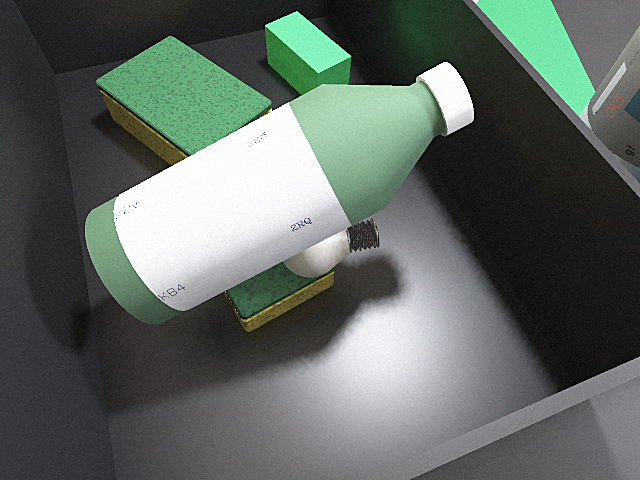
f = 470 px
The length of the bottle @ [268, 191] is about 6.9 inches.
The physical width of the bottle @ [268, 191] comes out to 2.3 inches.
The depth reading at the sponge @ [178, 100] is 12.8 inches.
